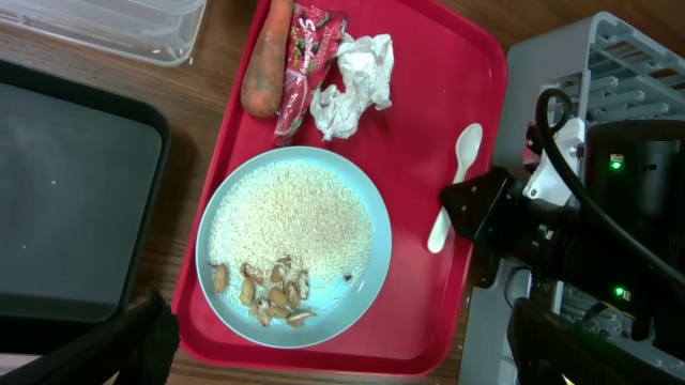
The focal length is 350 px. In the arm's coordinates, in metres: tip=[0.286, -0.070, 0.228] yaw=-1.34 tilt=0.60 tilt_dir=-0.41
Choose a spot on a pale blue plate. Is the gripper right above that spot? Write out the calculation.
Pale blue plate: at (279, 336)
Going straight down, the gripper lands at: (242, 233)
Error right in the image: about 0.034 m
Error up in the image: about -0.096 m
Image right, in the arm's axes = (cos(yaw), sin(yaw)) = (cos(-1.34), sin(-1.34)) = (0.229, -0.973)
Image up, in the arm's axes = (-sin(yaw), cos(yaw)) = (0.973, 0.229)
Move = error right * image right + error up * image up = 0.034 * (0.229, -0.973) + (-0.096) * (0.973, 0.229) = (-0.086, -0.055) m
Goal = tip + move = (0.286, -0.070) + (-0.086, -0.055) = (0.200, -0.125) m
Length of the move = sqrt((-0.086)^2 + (-0.055)^2) = 0.102 m
Lined up (within 0.02 m)? 0.102 >= 0.02, so no
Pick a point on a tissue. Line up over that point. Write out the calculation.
Tissue: at (365, 54)
Going straight down, the gripper lands at: (242, 233)
Error right in the image: about 0.104 m
Error up in the image: about 0.167 m
Image right, in the arm's axes = (cos(yaw), sin(yaw)) = (cos(-1.34), sin(-1.34)) = (0.229, -0.973)
Image up, in the arm's axes = (-sin(yaw), cos(yaw)) = (0.973, 0.229)
Move = error right * image right + error up * image up = 0.104 * (0.229, -0.973) + 0.167 * (0.973, 0.229) = (0.186, -0.063) m
Goal = tip + move = (0.286, -0.070) + (0.186, -0.063) = (0.472, -0.133) m
Length of the move = sqrt(0.186^2 + (-0.063)^2) = 0.196 m
Lined up before moving (within 0.02 m)? 0.196 >= 0.02, so no
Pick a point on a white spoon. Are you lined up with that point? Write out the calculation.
White spoon: at (469, 139)
Going straight down, the gripper lands at: (242, 233)
Error right in the image: about 0.261 m
Error up in the image: about 0.104 m
Image right, in the arm's axes = (cos(yaw), sin(yaw)) = (cos(-1.34), sin(-1.34)) = (0.229, -0.973)
Image up, in the arm's axes = (-sin(yaw), cos(yaw)) = (0.973, 0.229)
Move = error right * image right + error up * image up = 0.261 * (0.229, -0.973) + 0.104 * (0.973, 0.229) = (0.161, -0.230) m
Goal = tip + move = (0.286, -0.070) + (0.161, -0.230) = (0.447, -0.300) m
Length of the move = sqrt(0.161^2 + (-0.230)^2) = 0.281 m
Lined up (within 0.02 m)? 0.281 >= 0.02, so no
